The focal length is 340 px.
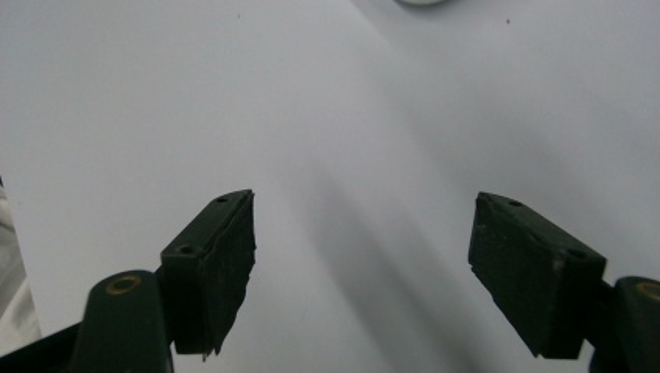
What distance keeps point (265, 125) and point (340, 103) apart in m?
0.04

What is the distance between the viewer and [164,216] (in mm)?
162

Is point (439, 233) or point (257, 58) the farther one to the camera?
point (257, 58)

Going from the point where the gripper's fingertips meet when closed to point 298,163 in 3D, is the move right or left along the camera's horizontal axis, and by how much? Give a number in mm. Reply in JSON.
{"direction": "left", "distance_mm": 23}

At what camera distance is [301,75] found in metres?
0.17

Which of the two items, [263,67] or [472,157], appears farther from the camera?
[263,67]

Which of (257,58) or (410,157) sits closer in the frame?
(410,157)

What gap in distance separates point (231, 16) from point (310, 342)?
0.17 meters

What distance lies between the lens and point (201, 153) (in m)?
0.17

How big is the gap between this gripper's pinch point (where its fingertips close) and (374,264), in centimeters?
3.6

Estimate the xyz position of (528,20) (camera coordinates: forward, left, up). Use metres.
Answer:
(0.151, -0.089, 0.074)

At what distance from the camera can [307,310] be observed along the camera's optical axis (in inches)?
5.40

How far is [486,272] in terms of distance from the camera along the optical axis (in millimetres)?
89

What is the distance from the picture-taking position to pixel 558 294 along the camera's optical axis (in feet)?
0.21

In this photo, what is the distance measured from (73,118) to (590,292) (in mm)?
241

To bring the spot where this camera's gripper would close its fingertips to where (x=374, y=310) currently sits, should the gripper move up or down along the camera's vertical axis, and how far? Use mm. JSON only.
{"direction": "down", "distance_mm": 42}

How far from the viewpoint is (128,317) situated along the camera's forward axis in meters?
0.05

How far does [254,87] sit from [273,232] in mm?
75

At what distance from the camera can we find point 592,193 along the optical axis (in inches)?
4.99

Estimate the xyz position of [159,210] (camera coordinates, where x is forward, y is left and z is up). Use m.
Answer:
(0.164, 0.082, -0.012)

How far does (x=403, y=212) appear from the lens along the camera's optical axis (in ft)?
0.46

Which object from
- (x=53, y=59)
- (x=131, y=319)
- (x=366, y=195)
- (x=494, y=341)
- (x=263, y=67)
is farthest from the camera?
(x=53, y=59)

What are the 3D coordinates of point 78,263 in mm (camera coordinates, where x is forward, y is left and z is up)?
(165, 123, -38)

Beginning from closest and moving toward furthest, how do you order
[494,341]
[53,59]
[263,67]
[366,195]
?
[494,341] < [366,195] < [263,67] < [53,59]

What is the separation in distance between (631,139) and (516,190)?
0.154 feet

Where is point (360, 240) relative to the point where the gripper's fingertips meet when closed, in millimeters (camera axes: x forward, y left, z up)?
(28, -4, -16)

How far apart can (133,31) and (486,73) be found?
19.9 centimetres
